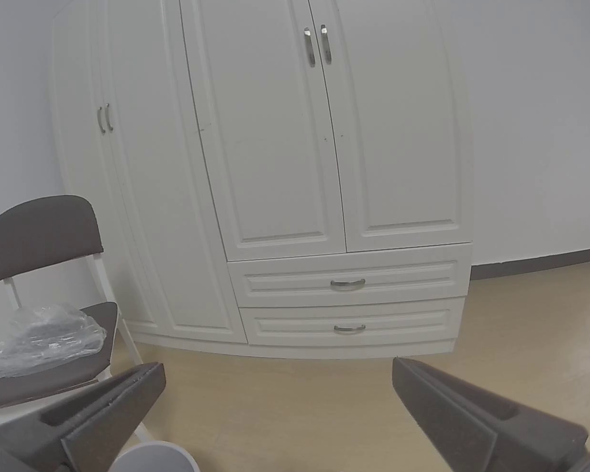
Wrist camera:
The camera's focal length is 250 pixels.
Q1. Depth of the surface at (153,278) minus depth of the surface at (372,217)?
A1. 209 mm

Q2. Camera distance of the surface at (261,31)?
A2. 590 mm

Q3. The surface at (422,87) — depth?
A3. 579 mm

Q4. Checking: how far is the surface at (170,257) from my camera right now?
A4. 873 mm

Q5. Depth reading at the surface at (96,111)?
A5. 732 mm

